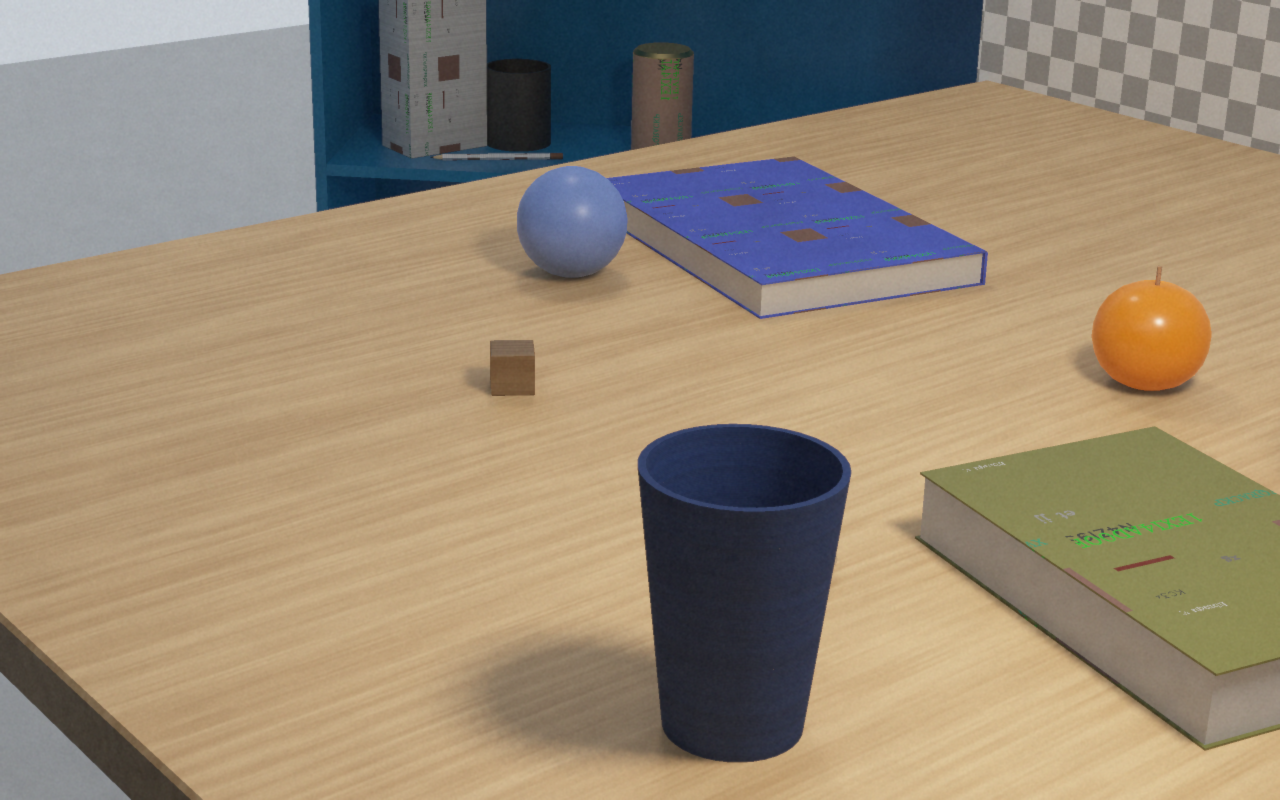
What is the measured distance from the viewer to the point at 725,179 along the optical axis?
4.412 ft

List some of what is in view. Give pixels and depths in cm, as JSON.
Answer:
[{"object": "book", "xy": [792, 237], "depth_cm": 123.0}, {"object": "ball", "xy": [571, 221], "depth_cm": 117.6}]

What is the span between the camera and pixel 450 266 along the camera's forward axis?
4.040 ft

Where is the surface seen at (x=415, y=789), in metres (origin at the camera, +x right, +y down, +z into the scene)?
(-0.078, 0.136, 0.703)

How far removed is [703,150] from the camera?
1.49m

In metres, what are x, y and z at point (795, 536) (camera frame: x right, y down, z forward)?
(0.053, 0.046, 0.682)

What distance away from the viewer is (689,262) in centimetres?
122.9

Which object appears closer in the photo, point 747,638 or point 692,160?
point 747,638

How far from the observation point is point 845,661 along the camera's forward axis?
79.2 cm

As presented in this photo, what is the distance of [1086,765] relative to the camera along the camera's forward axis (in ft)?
2.38

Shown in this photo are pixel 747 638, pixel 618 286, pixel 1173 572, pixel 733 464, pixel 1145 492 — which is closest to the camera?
pixel 747 638

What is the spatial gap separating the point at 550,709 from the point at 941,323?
1.573 feet

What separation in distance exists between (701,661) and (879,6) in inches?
66.09

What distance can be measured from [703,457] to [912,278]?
19.18 inches

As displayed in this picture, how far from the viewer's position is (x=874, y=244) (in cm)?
122.0

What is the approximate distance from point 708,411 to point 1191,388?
10.34 inches

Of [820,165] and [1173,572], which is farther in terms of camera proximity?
[820,165]

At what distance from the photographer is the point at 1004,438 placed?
100.3 cm
